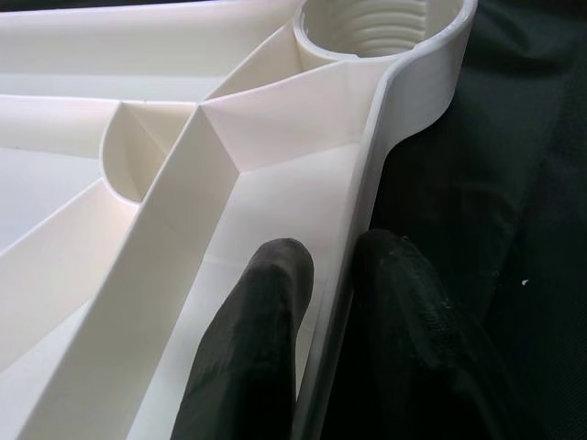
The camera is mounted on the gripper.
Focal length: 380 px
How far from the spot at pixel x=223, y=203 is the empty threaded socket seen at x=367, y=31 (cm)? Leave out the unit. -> 9
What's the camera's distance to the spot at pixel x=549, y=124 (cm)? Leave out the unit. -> 13
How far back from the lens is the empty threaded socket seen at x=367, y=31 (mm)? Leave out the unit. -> 156
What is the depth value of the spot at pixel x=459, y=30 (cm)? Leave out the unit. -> 13
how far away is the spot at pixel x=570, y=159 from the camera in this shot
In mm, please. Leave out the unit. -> 124
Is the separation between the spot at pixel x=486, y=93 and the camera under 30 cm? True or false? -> True.
